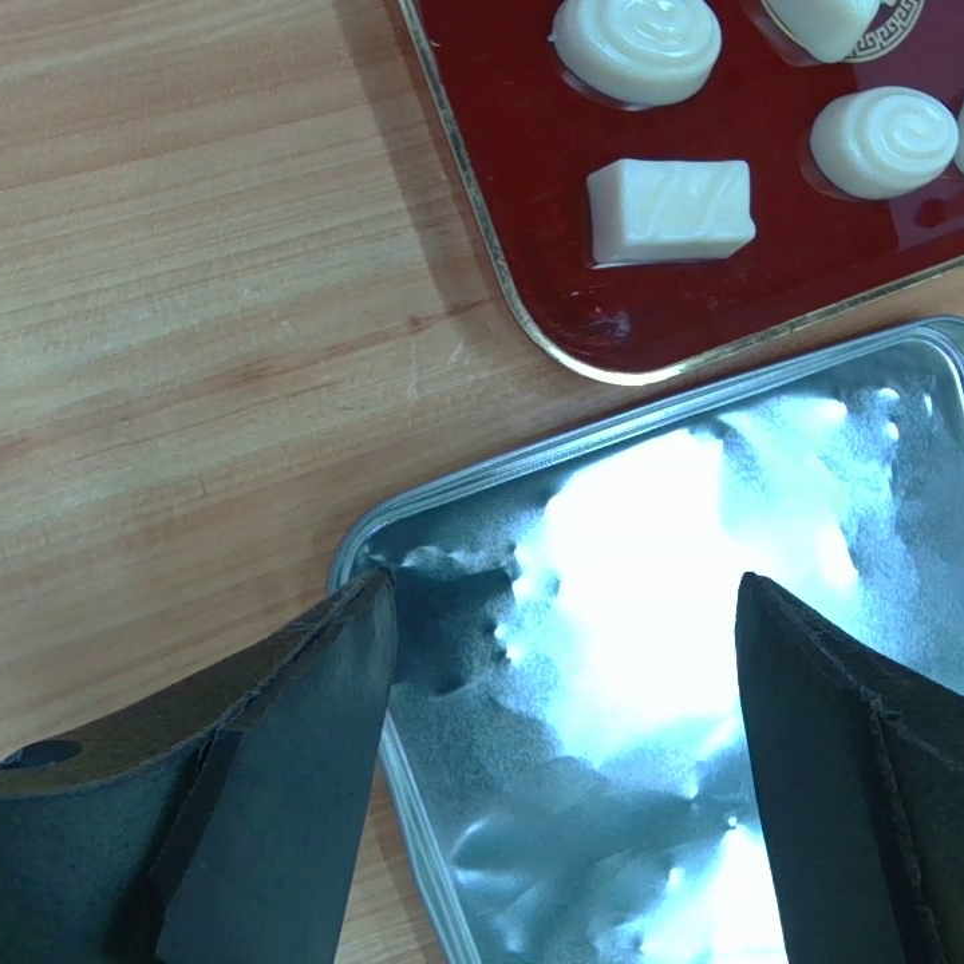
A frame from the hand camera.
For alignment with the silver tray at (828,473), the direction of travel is right.
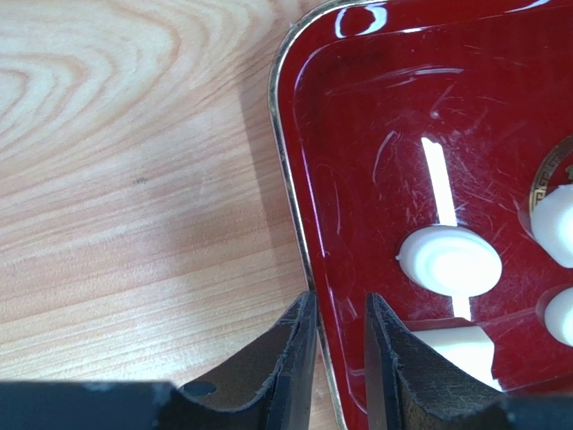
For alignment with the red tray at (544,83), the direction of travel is right.
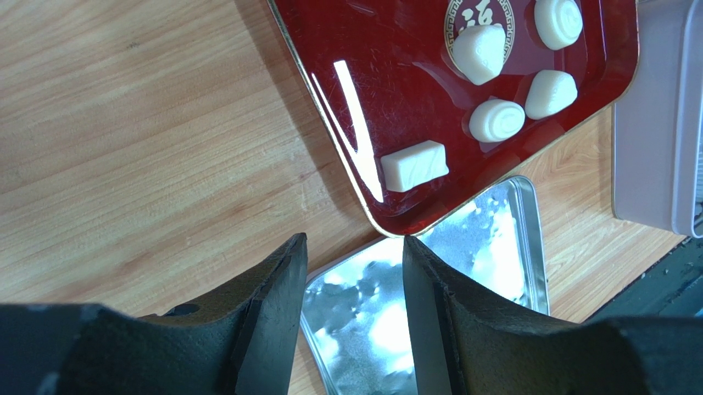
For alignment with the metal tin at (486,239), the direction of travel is right.
